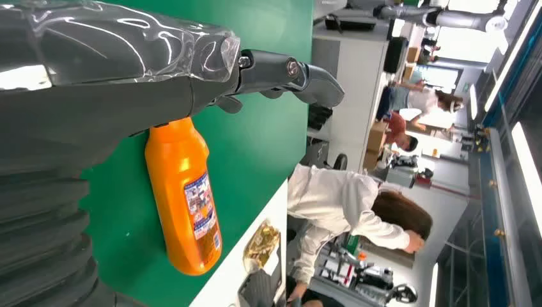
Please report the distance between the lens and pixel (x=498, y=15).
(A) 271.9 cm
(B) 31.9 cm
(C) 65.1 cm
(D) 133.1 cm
D
